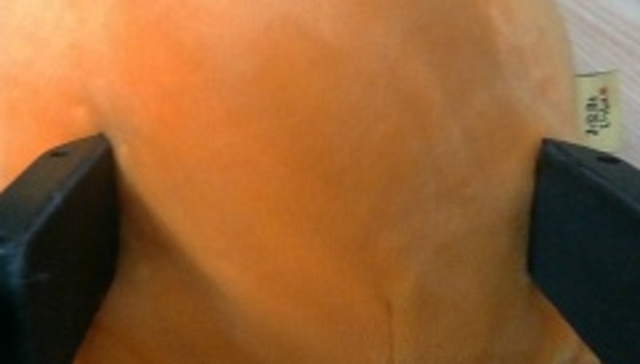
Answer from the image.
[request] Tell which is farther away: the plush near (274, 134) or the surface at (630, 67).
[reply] surface at (630, 67)
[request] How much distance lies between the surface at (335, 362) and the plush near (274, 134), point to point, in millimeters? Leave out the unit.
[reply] 37
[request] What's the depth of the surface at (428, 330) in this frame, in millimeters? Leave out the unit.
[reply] 96
